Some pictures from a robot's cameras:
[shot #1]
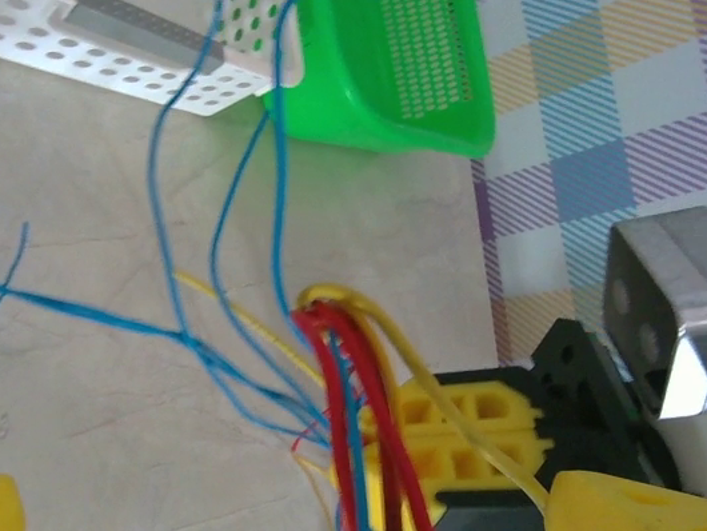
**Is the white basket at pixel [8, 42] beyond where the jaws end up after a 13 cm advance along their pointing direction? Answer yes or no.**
yes

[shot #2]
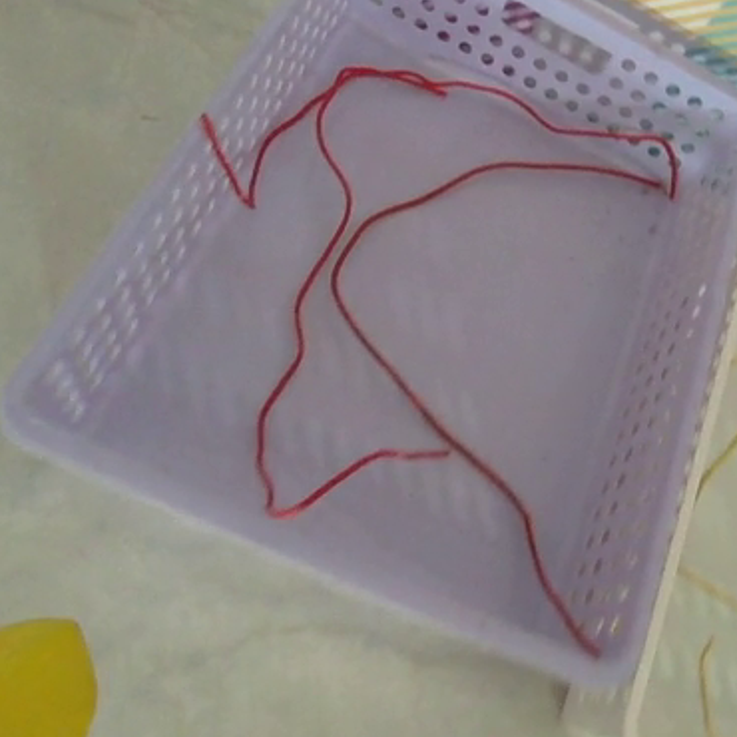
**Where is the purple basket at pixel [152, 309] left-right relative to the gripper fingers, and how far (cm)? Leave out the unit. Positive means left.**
+15

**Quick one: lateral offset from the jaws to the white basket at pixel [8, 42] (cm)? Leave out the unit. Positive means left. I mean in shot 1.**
+13

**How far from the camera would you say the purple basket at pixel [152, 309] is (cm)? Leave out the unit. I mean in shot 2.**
36

